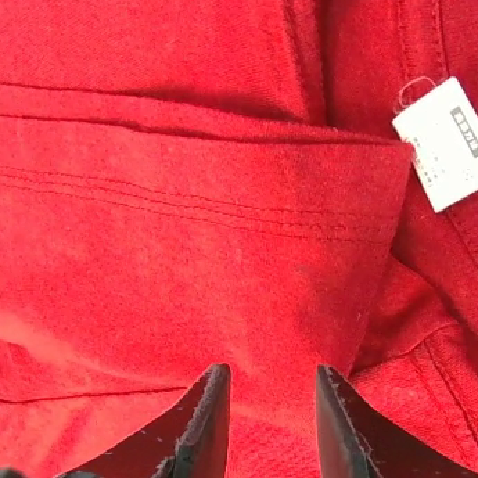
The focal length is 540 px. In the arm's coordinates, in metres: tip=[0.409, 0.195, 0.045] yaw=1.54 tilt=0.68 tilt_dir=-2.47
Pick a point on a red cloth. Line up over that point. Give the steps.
Red cloth: at (150, 182)
Where the gripper would land: (294, 359)
Offset right in the picture ~ -0.050 m
Offset up in the picture ~ 0.049 m
Picture right, in the arm's axes = (cos(yaw), sin(yaw)) = (cos(1.54), sin(1.54)) = (0.031, 1.000)
Picture up, in the arm's axes = (-sin(yaw), cos(yaw)) = (-1.000, 0.031)
Move = offset right * picture right + offset up * picture up = -0.050 * (0.031, 1.000) + 0.049 * (-1.000, 0.031) = (-0.051, -0.048) m
New position = tip + move = (0.409, 0.195) + (-0.051, -0.048) = (0.358, 0.147) m
Length of the move = sqrt((-0.051)**2 + (-0.048)**2) = 0.070 m
Lined up before moving (within 0.02 m)? 0.070 >= 0.02, so no
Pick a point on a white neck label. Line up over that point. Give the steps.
White neck label: at (457, 161)
Where the gripper would land: (294, 359)
Offset right in the picture ~ 0.040 m
Offset up in the picture ~ 0.058 m
Picture right, in the arm's axes = (cos(yaw), sin(yaw)) = (cos(1.54), sin(1.54)) = (0.031, 1.000)
Picture up, in the arm's axes = (-sin(yaw), cos(yaw)) = (-1.000, 0.031)
Move = offset right * picture right + offset up * picture up = 0.040 * (0.031, 1.000) + 0.058 * (-1.000, 0.031) = (-0.057, 0.042) m
New position = tip + move = (0.409, 0.195) + (-0.057, 0.042) = (0.352, 0.237) m
Length of the move = sqrt((-0.057)**2 + 0.042**2) = 0.071 m
Lined up before moving (within 0.02 m)? 0.071 >= 0.02, so no
